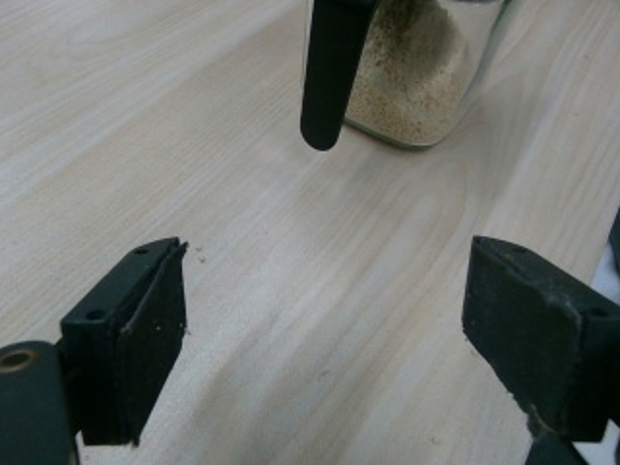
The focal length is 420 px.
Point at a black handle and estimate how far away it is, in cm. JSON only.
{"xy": [340, 41], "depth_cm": 12.4}
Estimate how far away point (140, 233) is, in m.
0.154
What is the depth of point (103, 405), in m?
0.067
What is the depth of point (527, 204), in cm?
17.0
